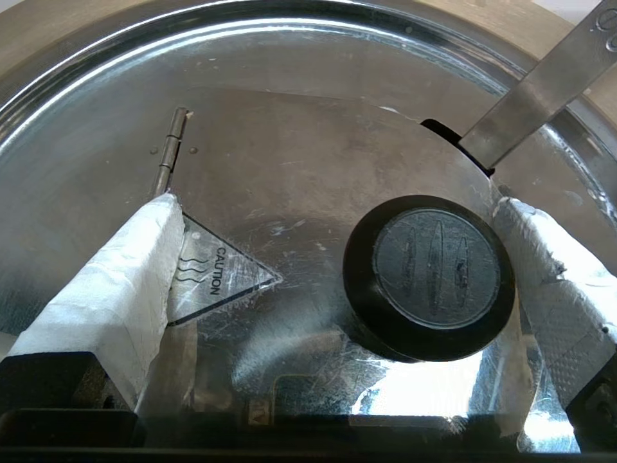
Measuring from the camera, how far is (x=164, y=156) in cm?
11.5

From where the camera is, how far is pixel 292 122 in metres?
0.117

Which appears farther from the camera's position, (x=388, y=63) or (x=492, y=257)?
(x=388, y=63)

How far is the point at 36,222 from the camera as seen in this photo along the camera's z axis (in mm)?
127

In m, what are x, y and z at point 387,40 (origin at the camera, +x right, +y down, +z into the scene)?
(0.031, -0.076, 0.166)

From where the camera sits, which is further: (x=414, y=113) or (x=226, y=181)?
(x=414, y=113)

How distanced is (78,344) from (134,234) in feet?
0.092

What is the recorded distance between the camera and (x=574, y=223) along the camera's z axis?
0.454 feet

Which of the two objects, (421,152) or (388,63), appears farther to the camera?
(388,63)

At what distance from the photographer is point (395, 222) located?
10.5cm

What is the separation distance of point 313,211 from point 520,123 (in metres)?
0.079

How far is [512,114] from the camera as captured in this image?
0.439 feet

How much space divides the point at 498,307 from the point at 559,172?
0.074 metres

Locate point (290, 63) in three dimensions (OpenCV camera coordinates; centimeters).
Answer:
(-0.7, -6.4, 16.0)

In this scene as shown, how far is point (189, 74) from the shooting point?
0.508 ft

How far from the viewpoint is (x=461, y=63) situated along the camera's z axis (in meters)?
0.162

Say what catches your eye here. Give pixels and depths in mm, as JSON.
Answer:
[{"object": "stainless lid", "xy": [290, 161], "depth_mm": 110}]
